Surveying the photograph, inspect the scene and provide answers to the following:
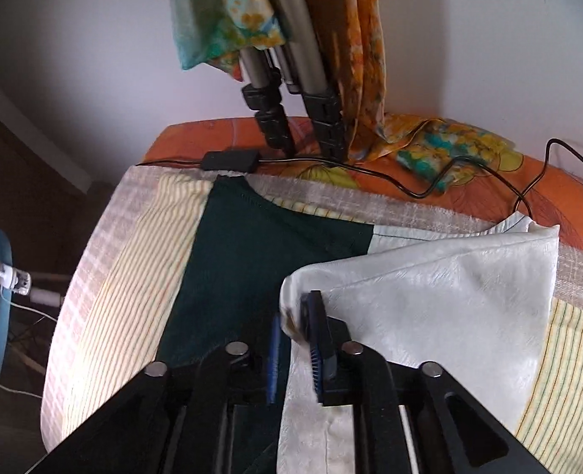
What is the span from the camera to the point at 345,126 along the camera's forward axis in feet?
0.534

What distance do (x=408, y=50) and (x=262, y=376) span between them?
20.5 cm

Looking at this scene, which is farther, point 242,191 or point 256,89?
point 242,191

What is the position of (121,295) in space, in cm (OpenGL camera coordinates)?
(-16.7, -5.8, -21.3)

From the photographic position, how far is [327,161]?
7.60 inches

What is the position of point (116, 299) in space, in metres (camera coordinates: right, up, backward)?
(-0.174, -0.063, -0.213)

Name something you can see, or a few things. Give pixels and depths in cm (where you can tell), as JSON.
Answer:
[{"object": "white garment", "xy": [436, 299], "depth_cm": 10.9}, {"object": "box", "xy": [229, 161], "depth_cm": 23.3}, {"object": "tripod", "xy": [288, 91]}, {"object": "green garment", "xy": [254, 252], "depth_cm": 17.5}]

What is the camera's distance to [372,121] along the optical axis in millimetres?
160

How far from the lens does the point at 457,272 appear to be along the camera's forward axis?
0.109 metres

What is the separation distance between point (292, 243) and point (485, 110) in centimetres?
18.4

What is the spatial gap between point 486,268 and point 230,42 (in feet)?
0.593

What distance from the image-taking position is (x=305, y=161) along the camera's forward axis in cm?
20.6

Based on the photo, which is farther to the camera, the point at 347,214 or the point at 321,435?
the point at 347,214

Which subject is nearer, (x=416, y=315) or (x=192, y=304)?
(x=416, y=315)

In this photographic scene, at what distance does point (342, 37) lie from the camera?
11.1 centimetres

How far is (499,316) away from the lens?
0.094m

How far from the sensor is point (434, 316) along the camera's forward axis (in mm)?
107

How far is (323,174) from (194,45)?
130 mm
